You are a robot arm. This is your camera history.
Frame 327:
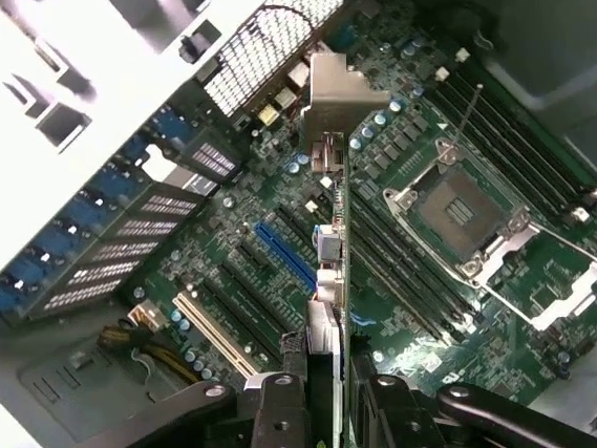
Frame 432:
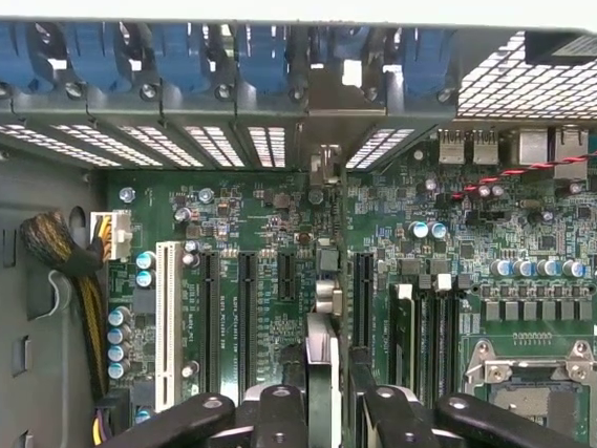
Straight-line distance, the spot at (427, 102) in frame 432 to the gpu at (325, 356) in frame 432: 8 cm.
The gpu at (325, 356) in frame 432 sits 13 cm from the camera.
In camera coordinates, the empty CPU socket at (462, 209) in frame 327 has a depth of 31 cm.
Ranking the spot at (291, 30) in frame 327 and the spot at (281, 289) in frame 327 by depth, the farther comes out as the spot at (281, 289) in frame 327.
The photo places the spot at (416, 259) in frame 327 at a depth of 31 cm.
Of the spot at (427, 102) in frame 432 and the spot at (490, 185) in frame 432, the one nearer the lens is the spot at (427, 102) in frame 432.
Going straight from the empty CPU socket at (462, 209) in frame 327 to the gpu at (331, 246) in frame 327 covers 19 cm.
